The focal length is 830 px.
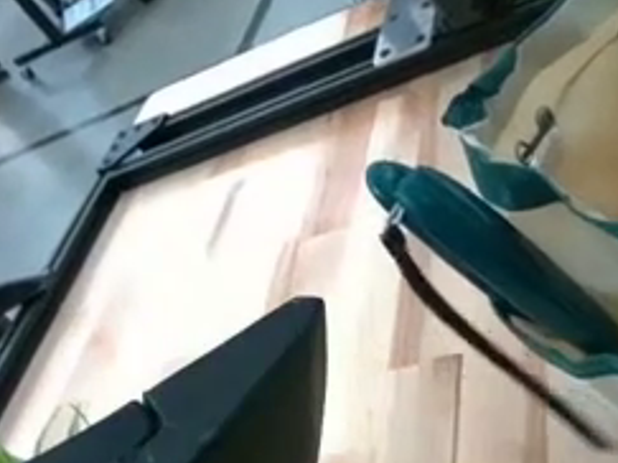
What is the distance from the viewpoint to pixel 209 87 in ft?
2.974

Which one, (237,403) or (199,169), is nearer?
(237,403)

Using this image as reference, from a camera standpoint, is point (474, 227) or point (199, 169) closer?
point (474, 227)

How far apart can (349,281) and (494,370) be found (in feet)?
0.470

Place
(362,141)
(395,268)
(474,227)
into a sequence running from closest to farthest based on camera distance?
(474,227) → (395,268) → (362,141)

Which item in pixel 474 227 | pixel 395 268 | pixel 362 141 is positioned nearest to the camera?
pixel 474 227

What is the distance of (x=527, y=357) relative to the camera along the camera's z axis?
15.94 inches

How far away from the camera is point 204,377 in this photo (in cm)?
8.3

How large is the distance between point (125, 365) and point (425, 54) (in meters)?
0.328

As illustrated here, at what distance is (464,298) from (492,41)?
0.263m

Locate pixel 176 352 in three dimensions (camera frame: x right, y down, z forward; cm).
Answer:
(-8.6, 8.0, 57.9)

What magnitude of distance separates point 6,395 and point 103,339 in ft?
0.282

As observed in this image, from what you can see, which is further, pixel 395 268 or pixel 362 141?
pixel 362 141

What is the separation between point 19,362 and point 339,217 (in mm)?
280

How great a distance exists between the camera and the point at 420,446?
0.402 m

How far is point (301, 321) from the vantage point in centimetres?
9.8

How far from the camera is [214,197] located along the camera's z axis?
723 mm

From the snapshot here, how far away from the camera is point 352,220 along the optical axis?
1.919 ft

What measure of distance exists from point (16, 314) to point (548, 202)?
61.2 cm

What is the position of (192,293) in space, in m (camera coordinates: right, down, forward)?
(-0.082, 0.045, 0.627)

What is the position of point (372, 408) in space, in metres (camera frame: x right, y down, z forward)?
(0.035, 0.093, 0.440)

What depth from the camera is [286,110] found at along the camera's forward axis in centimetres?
74.7

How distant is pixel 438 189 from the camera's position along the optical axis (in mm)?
217
